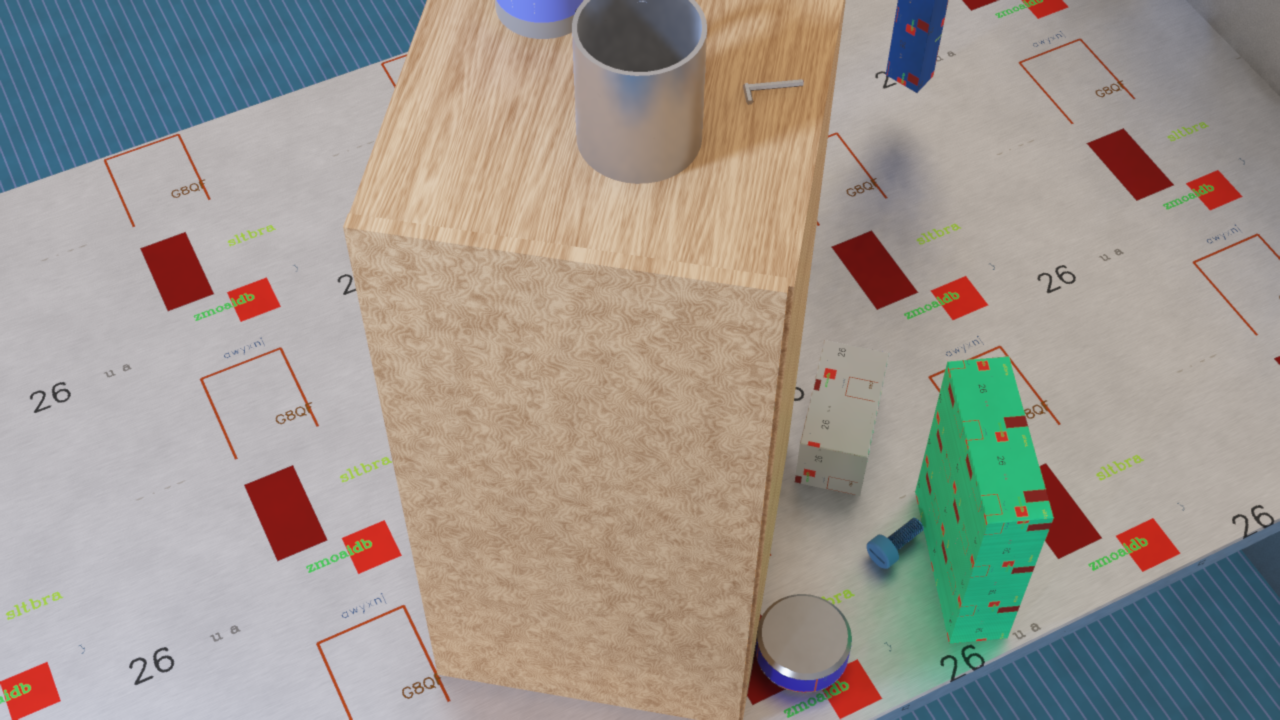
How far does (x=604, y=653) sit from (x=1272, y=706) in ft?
3.93

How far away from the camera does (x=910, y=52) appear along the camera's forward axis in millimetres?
1897

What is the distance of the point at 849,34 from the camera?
2.08m

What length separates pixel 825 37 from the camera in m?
1.18

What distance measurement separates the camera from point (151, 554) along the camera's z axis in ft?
5.50

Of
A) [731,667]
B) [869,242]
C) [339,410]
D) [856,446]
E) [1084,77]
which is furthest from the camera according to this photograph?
[1084,77]

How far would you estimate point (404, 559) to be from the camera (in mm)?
1672

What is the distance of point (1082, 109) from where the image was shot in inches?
79.00

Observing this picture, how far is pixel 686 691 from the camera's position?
1.53m

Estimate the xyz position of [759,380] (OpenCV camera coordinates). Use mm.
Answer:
(77, 13, 1137)

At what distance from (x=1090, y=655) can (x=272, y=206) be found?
122.4 cm

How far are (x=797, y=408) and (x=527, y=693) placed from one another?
40.1 cm

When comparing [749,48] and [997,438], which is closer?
[749,48]

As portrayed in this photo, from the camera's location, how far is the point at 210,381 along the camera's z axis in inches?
70.44

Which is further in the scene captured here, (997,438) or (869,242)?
(869,242)

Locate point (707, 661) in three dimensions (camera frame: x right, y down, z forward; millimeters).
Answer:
(56, 251, 1480)

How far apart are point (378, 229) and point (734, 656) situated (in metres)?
0.55
